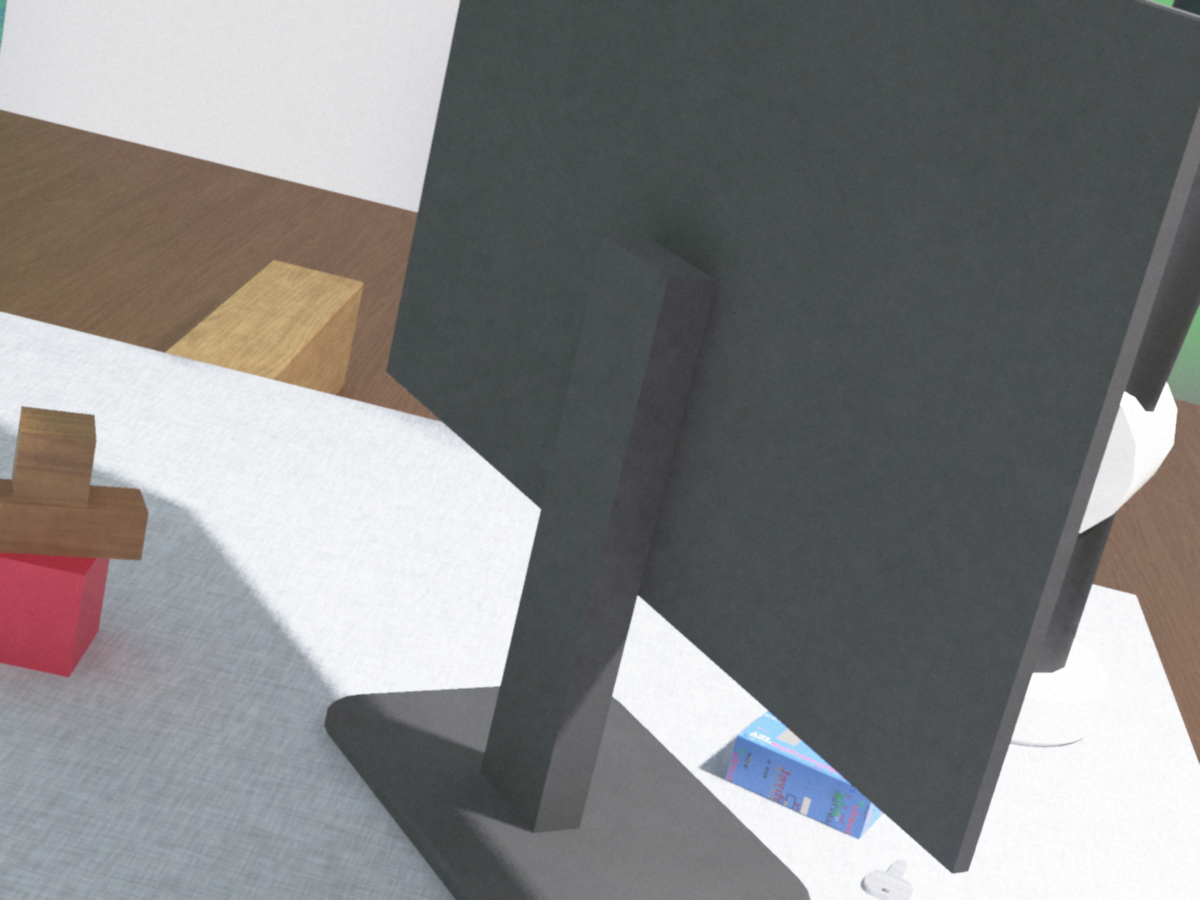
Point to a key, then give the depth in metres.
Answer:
(889, 883), 0.987 metres

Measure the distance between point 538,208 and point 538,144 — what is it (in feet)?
0.103

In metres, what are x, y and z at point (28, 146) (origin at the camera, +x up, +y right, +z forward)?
(0.747, -1.406, 5.043)

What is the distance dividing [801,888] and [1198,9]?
500 millimetres

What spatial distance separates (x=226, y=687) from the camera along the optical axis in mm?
1029

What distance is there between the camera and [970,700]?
73.6 cm

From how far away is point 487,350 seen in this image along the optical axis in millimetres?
1039

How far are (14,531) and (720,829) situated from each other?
369 millimetres

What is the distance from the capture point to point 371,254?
481.5 centimetres

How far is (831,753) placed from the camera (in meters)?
0.802

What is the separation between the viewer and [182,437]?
1.334 metres

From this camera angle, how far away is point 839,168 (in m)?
0.803

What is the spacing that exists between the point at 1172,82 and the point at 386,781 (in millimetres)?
494

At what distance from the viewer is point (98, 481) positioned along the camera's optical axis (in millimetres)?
1236

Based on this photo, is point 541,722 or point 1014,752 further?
point 1014,752

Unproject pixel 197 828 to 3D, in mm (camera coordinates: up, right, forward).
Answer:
(-167, -177, 902)

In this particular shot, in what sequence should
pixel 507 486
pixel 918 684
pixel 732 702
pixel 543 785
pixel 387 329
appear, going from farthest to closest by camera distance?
pixel 387 329, pixel 507 486, pixel 732 702, pixel 543 785, pixel 918 684

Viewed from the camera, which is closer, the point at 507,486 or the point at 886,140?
the point at 886,140
